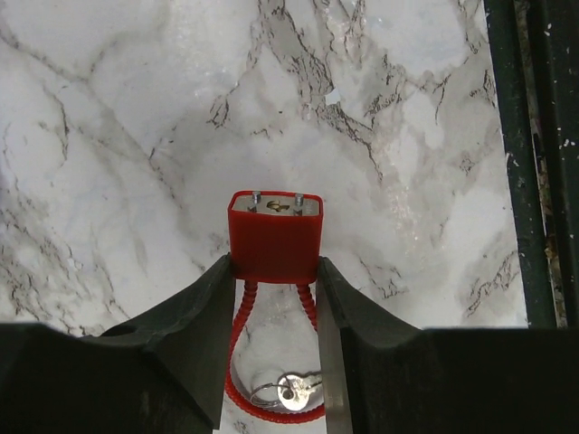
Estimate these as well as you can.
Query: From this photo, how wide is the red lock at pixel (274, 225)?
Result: Approx. 3.2 centimeters
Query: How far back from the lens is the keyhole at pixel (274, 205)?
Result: Approx. 12.6 centimeters
